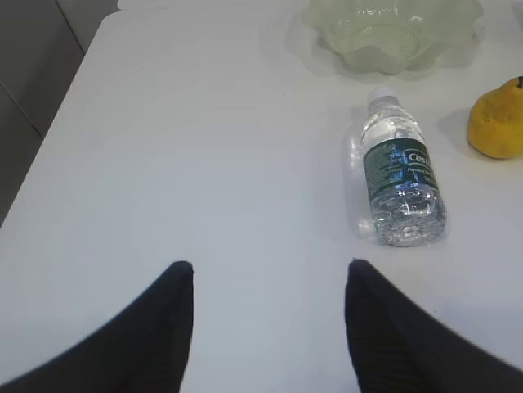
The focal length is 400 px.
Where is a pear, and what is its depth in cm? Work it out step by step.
Pixel: (497, 123)
Edges: (495, 89), (495, 158)
Size in the image = 158 - 89 = 69 px
Physical size ≈ 6.7 cm
Distance = focal length * physical size / size in the image = 400 * 6.7 / 69 = 38.8 cm
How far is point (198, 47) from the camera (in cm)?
57.9
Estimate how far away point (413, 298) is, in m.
0.334
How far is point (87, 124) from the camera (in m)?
0.497
